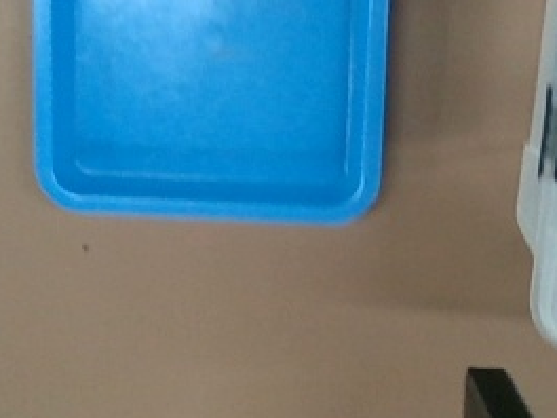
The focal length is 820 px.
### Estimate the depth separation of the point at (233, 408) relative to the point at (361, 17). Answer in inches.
4.1 in

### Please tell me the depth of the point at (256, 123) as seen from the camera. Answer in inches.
25.2 in

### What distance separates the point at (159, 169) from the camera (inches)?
25.7 in

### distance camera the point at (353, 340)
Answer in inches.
26.9 in

